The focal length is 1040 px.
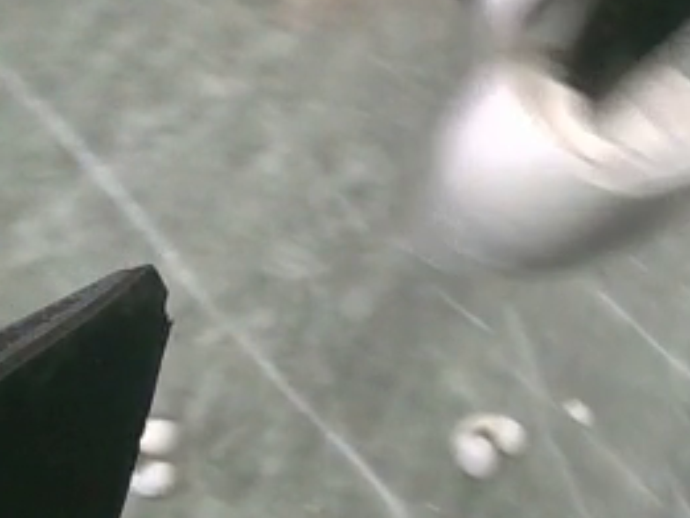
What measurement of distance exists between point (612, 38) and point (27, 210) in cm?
38.3

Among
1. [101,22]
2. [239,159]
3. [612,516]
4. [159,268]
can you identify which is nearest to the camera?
[612,516]

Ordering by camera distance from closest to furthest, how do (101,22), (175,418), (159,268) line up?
(175,418), (159,268), (101,22)

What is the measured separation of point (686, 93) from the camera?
0.513ft

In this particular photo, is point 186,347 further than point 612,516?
Yes

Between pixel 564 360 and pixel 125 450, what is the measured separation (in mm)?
302

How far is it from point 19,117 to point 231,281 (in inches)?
5.42

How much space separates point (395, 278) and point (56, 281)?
139 mm

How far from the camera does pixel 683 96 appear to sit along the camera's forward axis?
15.5cm

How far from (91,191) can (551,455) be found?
0.756 ft

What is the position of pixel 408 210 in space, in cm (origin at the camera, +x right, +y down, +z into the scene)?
(2.9, -2.2, 46.5)

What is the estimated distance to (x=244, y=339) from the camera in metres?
0.432

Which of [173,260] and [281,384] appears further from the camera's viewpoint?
[173,260]

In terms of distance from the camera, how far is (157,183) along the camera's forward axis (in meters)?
0.477

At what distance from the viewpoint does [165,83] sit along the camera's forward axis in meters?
0.510

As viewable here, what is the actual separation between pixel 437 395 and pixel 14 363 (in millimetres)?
314

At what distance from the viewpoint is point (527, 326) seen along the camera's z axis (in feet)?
1.415

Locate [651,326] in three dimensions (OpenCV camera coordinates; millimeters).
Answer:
(130, 29, 428)

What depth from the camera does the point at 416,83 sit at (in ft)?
1.667

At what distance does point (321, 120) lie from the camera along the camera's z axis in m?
0.496

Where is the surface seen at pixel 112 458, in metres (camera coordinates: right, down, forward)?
(-0.029, 0.025, 0.140)

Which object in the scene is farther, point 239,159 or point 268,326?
point 239,159

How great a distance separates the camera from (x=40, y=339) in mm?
119
